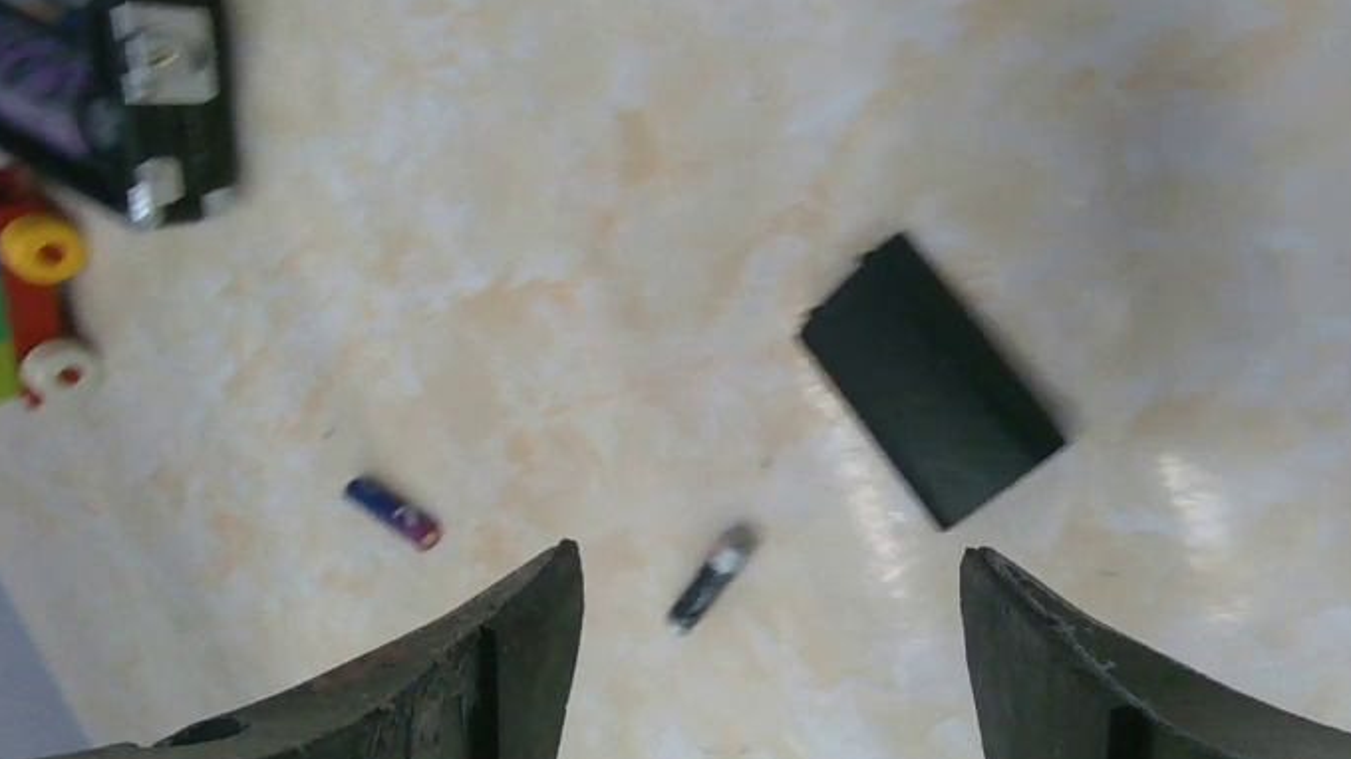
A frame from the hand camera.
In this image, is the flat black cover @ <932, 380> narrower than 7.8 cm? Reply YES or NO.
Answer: YES
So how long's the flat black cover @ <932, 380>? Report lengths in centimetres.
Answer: 6.0 cm
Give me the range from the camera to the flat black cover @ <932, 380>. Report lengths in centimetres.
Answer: 19.8 cm
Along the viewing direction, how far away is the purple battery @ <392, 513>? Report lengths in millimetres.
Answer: 324 mm
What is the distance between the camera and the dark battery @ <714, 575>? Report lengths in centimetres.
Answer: 25.3 cm
